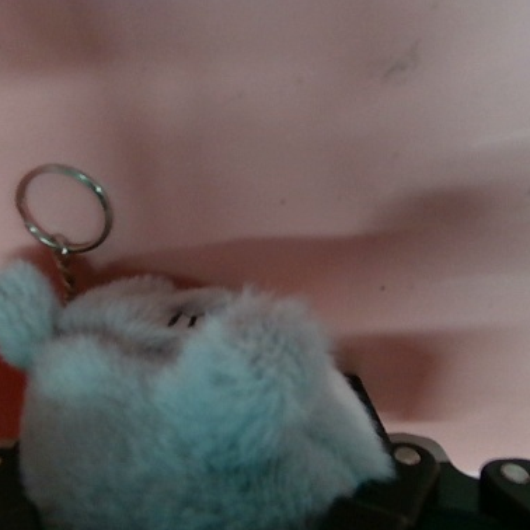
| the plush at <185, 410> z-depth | 10 centimetres |
